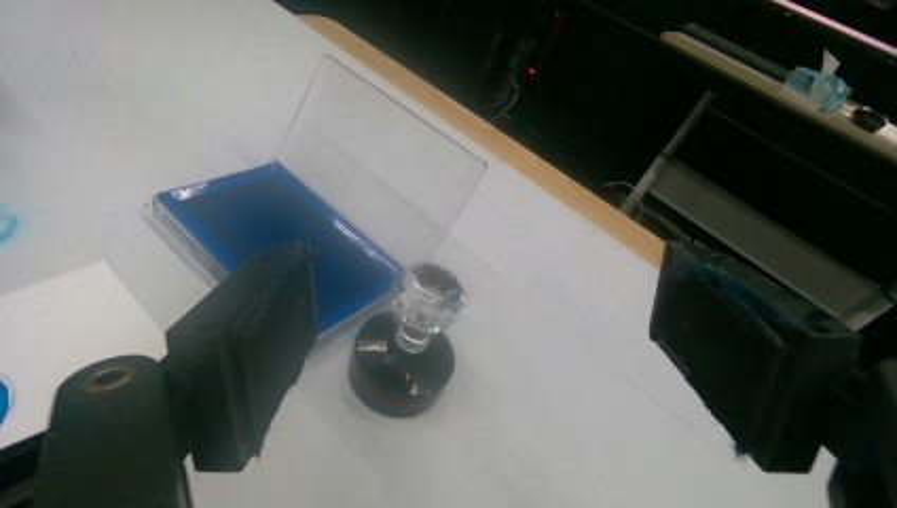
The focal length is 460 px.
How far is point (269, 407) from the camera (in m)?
0.076
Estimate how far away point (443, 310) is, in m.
0.202
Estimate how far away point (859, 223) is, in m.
1.337
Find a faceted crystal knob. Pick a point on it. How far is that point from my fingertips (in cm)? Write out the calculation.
Where the fingertips would meet: pixel (483, 280), depth ≈ 11.2 cm
Faceted crystal knob: pixel (428, 293), depth ≈ 20.0 cm
Forward = object depth − fingertip depth = 20.0 − 11.2 = 8.8 cm
Right of the fingertips ≈ -1.7 cm
Down from the fingertips ≈ 1.1 cm
Total distance = √(forward² + right² + down²) = √(8.8² + (-1.7)² + 1.1²) = 9.0 cm
